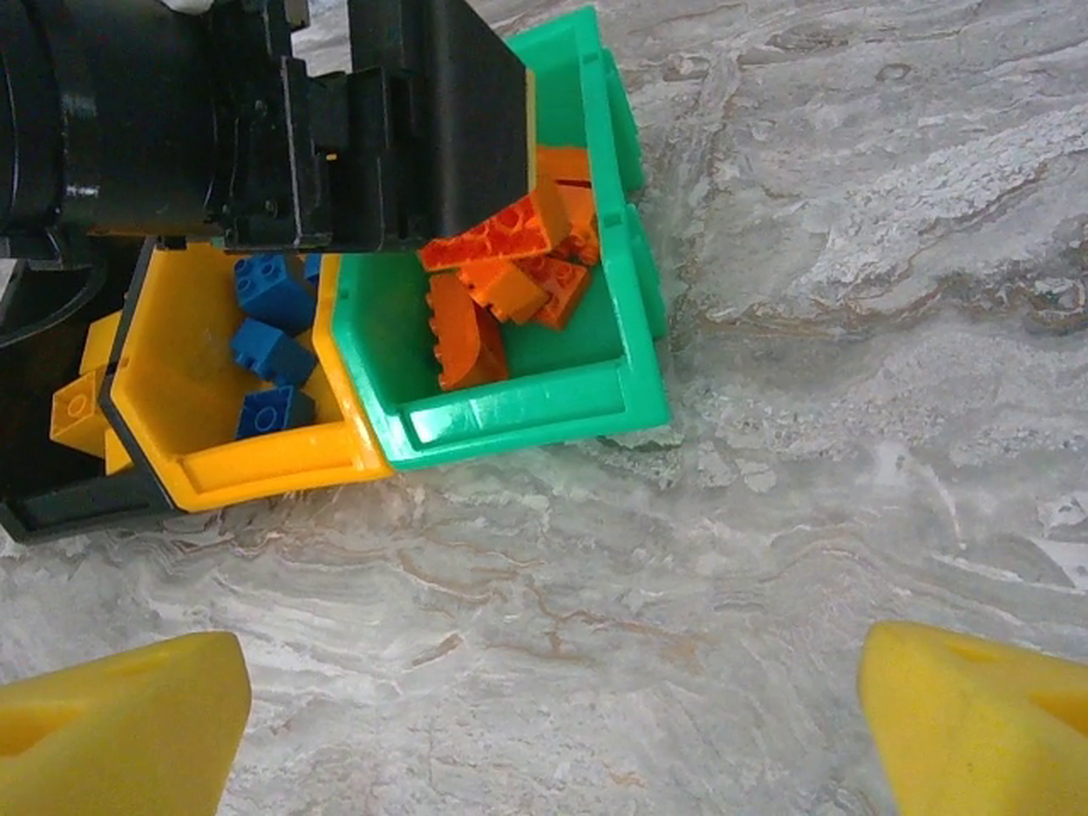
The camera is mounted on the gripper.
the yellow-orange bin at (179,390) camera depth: 32.3 cm
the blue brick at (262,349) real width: 2.6 cm
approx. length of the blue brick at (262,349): 4.4 cm
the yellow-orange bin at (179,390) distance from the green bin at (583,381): 20.7 cm
